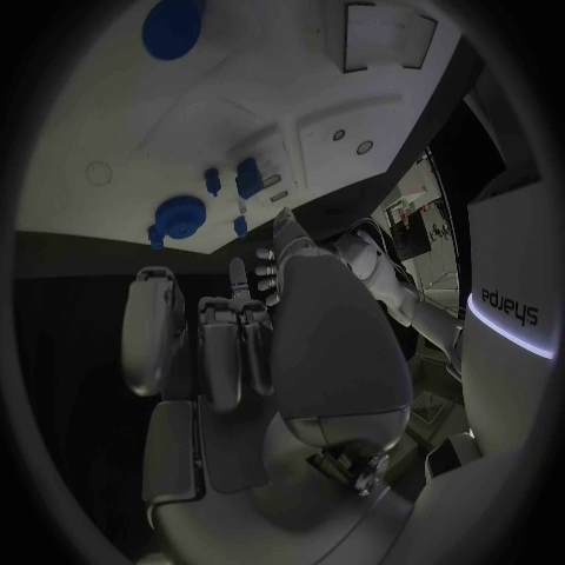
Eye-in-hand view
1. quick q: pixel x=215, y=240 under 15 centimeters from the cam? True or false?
false
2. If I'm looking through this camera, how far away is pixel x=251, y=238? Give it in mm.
342 millimeters
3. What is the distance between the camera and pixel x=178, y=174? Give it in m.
0.11 meters
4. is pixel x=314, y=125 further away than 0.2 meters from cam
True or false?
false
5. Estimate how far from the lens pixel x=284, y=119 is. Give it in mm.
104 millimeters
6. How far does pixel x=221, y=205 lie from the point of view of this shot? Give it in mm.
188 millimeters
